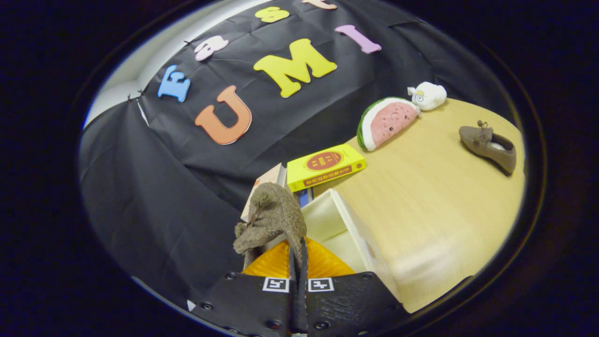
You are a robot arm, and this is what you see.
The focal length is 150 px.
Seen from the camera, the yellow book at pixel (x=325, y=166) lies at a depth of 50cm.
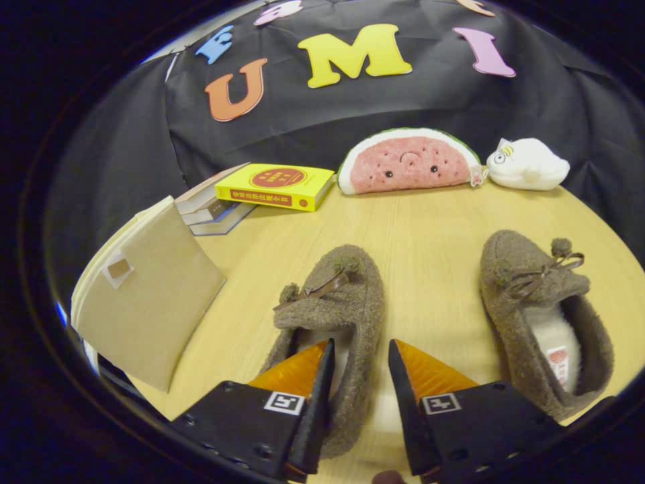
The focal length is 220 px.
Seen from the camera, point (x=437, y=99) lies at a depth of 47cm.
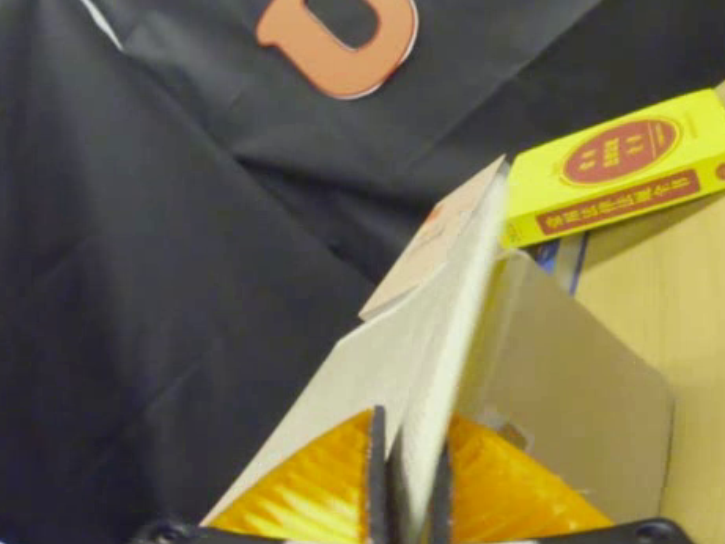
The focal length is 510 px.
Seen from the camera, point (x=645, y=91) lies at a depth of 64cm.
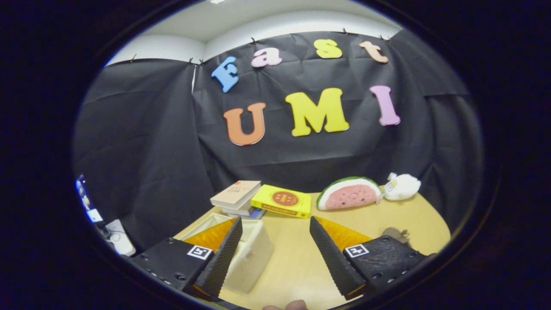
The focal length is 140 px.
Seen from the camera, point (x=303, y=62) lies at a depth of 73cm.
